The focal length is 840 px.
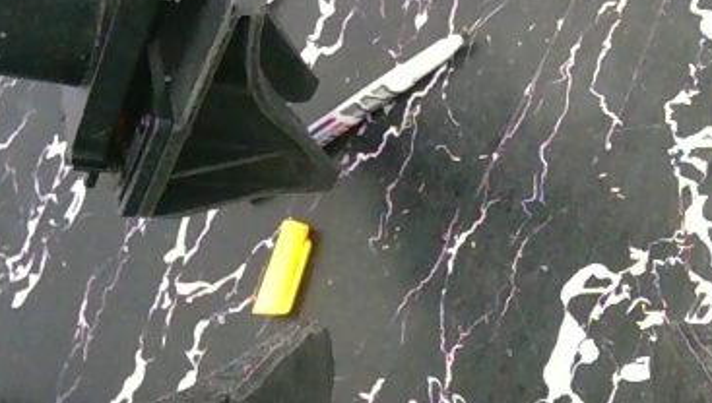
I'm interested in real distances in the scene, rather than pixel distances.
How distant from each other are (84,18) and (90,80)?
18 millimetres

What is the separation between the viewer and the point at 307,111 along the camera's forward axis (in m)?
0.400

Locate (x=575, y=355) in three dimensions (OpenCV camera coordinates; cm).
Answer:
(7.7, 5.4, 28.5)

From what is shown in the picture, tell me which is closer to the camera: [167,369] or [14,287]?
[167,369]

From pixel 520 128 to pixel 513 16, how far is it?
0.051 metres

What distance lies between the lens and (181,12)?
0.890ft

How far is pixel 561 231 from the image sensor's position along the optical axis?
0.303 metres

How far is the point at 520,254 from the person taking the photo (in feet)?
1.018

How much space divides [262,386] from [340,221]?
0.257 m

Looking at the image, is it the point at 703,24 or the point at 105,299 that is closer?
the point at 703,24

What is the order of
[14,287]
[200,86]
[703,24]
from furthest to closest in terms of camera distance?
1. [14,287]
2. [703,24]
3. [200,86]

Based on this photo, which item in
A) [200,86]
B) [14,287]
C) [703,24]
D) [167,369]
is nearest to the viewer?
[200,86]

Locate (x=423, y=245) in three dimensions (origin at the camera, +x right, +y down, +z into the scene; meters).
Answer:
(0.028, 0.018, 0.338)

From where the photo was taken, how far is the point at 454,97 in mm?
351

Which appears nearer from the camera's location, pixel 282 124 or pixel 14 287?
pixel 282 124

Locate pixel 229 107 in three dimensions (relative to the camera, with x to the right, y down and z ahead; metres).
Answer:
(-0.040, -0.031, 0.299)

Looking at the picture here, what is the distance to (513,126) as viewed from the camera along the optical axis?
32.9 cm

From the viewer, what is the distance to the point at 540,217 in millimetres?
310

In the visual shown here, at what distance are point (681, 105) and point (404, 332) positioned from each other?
0.137m

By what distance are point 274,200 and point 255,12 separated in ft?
0.478

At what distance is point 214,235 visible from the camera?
1.350 feet

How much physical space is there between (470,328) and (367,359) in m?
0.048

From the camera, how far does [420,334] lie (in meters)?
0.327
